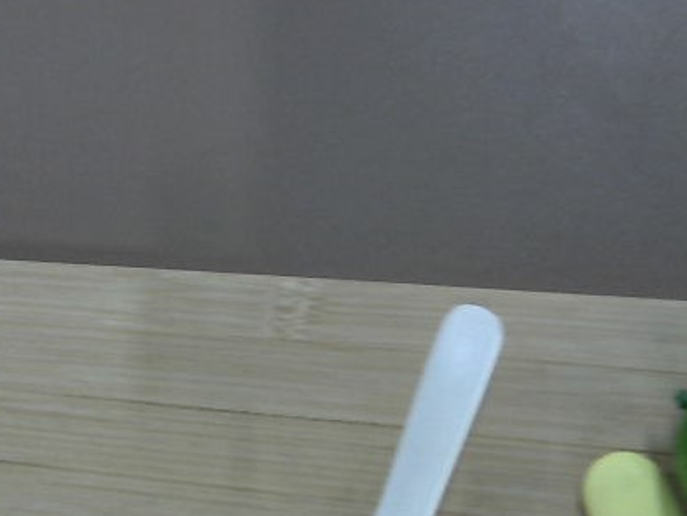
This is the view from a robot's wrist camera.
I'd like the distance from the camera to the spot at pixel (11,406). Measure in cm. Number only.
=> 24.8
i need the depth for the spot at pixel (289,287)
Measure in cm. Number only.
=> 24.0
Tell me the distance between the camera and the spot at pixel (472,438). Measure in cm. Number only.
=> 22.5
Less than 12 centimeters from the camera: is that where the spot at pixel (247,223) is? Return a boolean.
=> false
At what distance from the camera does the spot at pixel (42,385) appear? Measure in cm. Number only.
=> 24.7
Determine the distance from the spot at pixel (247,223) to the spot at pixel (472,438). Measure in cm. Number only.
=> 9.9
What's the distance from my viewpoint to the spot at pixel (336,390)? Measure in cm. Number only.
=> 23.3
